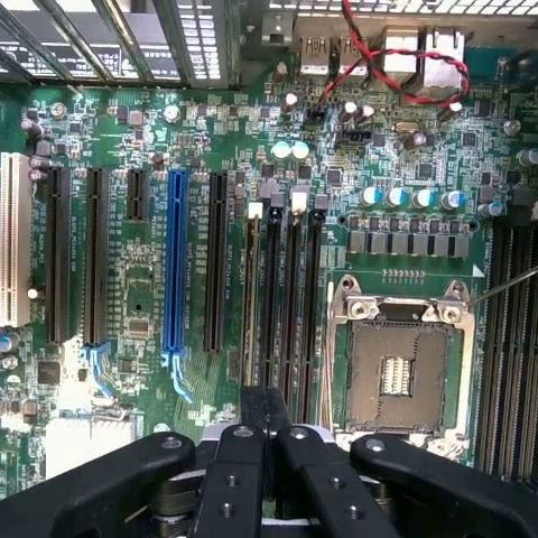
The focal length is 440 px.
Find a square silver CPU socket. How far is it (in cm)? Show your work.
Location: (405, 370)
Opposite edges: (325, 362), (472, 370)
Apparent span = √((472 − 325)² + (370 − 362)²) = 147 px
Real span ≈ 7.7 cm
Depth = focal length × real span / apparent span = 440 × 7.7 / 147 = 23.0 cm
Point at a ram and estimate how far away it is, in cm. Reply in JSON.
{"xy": [251, 304], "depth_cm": 22.4}
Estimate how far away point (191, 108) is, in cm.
22.1
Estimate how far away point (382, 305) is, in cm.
22.3
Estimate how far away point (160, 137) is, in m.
0.22
